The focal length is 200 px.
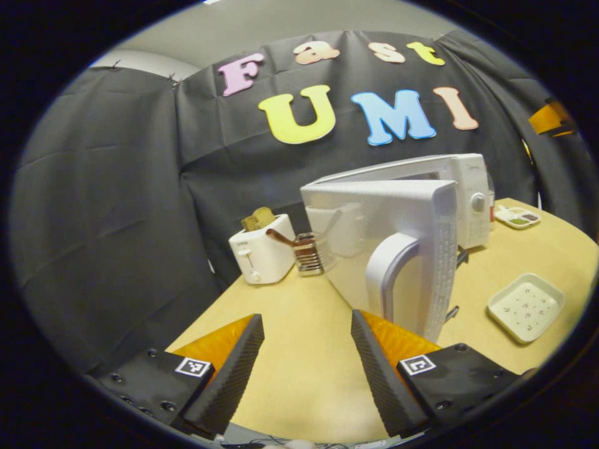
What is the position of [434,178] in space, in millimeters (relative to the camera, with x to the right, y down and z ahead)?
(317, -126, 380)

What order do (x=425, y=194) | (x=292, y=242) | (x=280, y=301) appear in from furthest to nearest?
(x=292, y=242) > (x=280, y=301) > (x=425, y=194)

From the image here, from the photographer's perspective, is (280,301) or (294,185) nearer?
(280,301)

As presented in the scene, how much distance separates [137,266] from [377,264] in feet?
2.78

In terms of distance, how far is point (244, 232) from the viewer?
61.7cm

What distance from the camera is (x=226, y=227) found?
0.95 metres

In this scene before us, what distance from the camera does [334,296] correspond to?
431 millimetres

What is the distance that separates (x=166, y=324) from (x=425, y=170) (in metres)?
1.09

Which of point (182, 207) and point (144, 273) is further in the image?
point (182, 207)

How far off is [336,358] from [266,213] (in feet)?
1.73

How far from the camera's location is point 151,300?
59.5 centimetres

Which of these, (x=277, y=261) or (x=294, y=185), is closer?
(x=277, y=261)

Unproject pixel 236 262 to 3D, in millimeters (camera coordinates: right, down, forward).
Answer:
(-329, 227, 992)

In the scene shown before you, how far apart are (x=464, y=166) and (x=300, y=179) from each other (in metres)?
0.68

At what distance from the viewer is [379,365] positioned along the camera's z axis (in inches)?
2.68

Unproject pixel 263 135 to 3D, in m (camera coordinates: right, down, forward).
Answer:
(-0.173, -0.484, 0.853)

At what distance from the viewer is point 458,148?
72.7 centimetres

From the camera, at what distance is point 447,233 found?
11.1cm

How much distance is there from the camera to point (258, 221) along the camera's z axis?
61.1cm

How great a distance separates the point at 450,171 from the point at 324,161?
58.6cm

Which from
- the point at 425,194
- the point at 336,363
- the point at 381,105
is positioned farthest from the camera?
the point at 381,105

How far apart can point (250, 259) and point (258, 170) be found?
1.719 feet

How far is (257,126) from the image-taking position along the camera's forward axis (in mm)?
849
